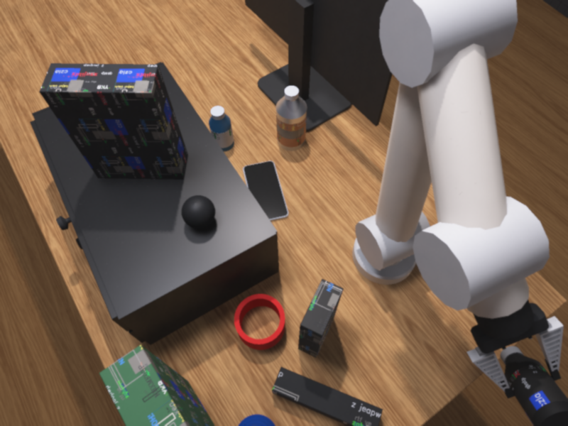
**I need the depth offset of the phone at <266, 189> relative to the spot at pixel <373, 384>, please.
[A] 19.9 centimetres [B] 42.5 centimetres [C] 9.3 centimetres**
A

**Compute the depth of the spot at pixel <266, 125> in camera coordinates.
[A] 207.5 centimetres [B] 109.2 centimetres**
B

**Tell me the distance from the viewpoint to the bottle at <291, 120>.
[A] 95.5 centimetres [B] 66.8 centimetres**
A

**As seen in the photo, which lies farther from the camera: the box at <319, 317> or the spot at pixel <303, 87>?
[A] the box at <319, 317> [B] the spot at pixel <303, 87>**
B

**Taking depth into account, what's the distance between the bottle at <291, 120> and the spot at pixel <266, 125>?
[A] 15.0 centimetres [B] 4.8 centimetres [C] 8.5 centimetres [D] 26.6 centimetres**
A

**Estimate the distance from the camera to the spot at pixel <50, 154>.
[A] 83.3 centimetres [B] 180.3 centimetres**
A

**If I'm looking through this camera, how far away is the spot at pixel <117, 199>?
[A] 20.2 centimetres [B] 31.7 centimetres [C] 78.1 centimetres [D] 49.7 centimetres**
C

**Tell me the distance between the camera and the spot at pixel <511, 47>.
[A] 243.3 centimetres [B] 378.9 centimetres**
A

